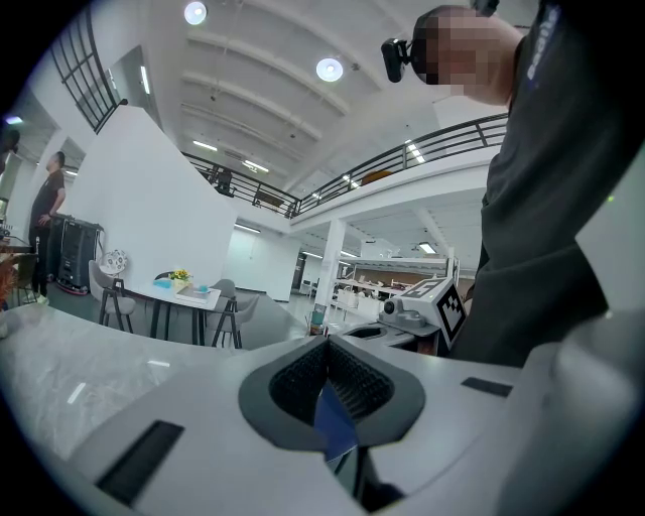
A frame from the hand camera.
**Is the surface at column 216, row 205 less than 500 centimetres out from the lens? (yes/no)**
Yes.

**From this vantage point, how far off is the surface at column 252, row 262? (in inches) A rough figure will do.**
Approx. 204 inches.

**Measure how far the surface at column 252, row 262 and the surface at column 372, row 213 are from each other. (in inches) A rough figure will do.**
Approx. 176 inches.

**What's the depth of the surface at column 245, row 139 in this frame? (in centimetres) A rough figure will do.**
Approx. 490 centimetres.

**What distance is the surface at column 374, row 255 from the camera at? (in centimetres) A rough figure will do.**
Approx. 220 centimetres.

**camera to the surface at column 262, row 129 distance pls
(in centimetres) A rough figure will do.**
Approx. 447 centimetres.

